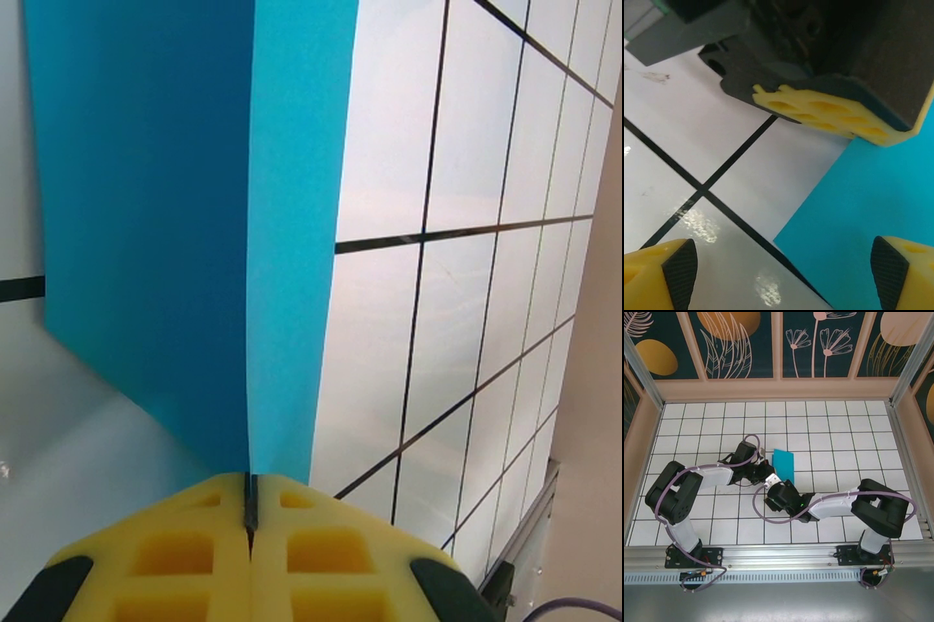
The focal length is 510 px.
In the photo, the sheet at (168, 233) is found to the left of the gripper.
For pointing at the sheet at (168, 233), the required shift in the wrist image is up.
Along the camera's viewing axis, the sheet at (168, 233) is 8.3 centimeters out.
